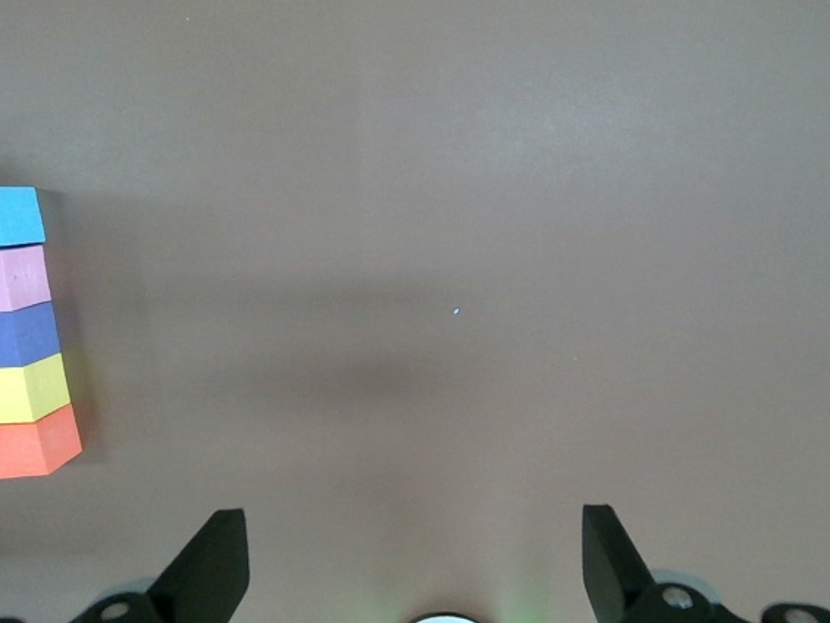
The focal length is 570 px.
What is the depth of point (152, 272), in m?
0.635
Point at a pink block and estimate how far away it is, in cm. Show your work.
Position in the image: (13, 276)
Endpoints: (10, 249), (15, 309)
Size in the image = sqrt((15 - 10)^2 + (309 - 249)^2) = 60 px
True size ≈ 6.3 cm
Depth = focal length * true size / size in the image = 570 * 6.3 / 60 = 59.9 cm
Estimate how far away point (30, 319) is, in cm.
61.0
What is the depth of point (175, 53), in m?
0.587
